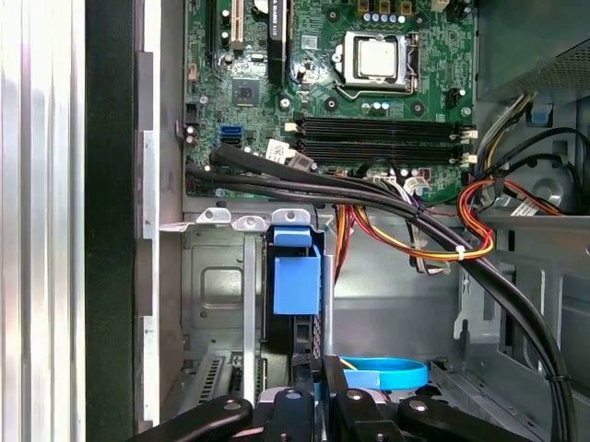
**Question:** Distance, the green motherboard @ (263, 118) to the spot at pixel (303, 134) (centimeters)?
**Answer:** 3.6 cm

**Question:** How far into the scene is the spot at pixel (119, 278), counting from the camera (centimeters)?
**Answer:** 14.1 cm

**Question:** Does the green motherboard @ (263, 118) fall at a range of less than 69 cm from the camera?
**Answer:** yes

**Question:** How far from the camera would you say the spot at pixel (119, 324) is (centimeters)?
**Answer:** 14.2 cm

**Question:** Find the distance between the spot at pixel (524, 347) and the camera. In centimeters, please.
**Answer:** 31.2 cm

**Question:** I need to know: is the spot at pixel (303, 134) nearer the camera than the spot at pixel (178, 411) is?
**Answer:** no

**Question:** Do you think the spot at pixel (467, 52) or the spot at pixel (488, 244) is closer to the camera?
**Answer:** the spot at pixel (488, 244)

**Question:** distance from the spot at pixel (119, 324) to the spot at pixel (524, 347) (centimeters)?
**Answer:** 32.4 cm

